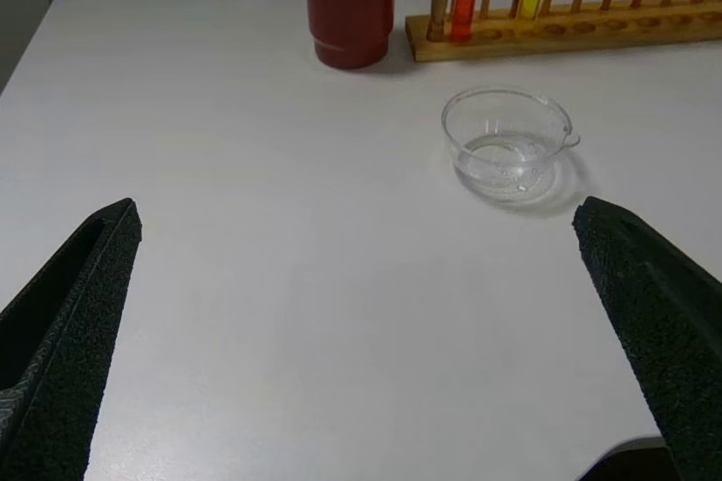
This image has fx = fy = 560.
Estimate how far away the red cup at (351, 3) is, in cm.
48.8
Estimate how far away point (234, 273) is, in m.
0.365
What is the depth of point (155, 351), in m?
0.330
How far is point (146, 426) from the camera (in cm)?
29.9
